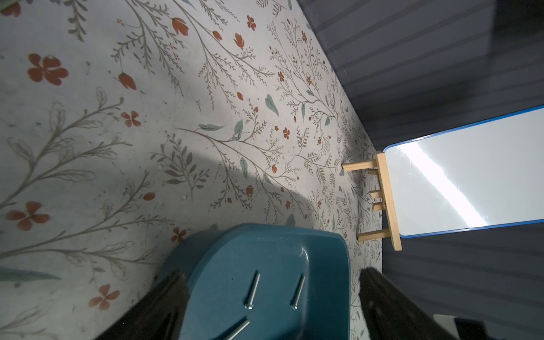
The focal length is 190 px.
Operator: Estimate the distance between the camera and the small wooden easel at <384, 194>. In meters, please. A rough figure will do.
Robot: 0.40
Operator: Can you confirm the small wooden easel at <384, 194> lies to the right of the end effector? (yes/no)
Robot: yes
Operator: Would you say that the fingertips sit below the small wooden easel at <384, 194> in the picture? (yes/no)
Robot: yes
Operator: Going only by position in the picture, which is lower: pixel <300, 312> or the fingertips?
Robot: pixel <300, 312>
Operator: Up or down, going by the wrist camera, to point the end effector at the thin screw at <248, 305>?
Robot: down
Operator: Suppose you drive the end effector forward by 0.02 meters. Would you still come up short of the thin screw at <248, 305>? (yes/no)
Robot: yes
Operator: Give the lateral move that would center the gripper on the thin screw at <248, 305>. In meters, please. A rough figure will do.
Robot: left: 0.02
